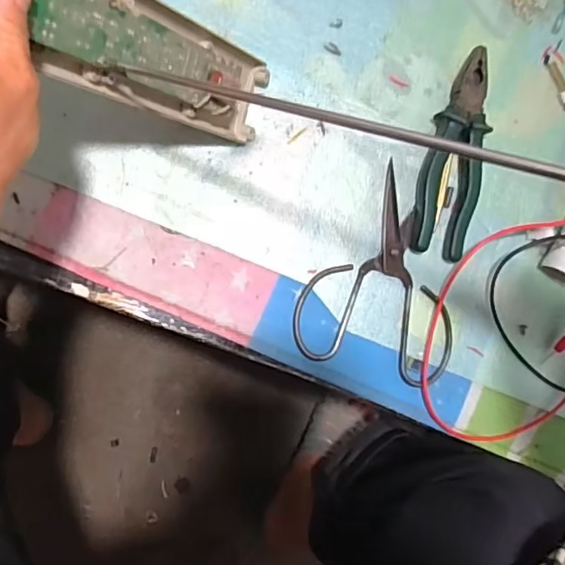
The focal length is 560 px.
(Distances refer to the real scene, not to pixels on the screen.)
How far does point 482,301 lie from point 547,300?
71 mm

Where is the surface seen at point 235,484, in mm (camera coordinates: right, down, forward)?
(-64, 275, 794)

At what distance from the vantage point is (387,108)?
1.668 ft

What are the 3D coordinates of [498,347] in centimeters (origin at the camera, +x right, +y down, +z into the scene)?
(20.1, 5.9, 52.4)

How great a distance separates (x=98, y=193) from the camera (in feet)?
1.557

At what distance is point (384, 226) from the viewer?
50.2 cm

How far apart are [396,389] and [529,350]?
5.46 inches

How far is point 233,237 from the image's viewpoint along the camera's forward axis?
1.596 ft

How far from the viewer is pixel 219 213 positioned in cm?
48.3

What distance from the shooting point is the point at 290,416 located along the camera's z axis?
79.5cm

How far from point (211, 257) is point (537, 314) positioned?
0.314 metres

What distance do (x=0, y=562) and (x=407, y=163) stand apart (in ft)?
1.440

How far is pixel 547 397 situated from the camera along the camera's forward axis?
537 mm

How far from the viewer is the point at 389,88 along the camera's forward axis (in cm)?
51.0

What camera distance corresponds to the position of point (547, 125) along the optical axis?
53.2 centimetres

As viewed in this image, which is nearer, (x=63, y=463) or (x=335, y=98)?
(x=335, y=98)

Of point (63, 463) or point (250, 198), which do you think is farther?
point (63, 463)

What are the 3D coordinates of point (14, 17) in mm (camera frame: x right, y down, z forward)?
(-136, -134, 273)

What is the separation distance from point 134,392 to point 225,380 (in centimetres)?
12.3

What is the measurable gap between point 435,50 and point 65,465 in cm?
67.0
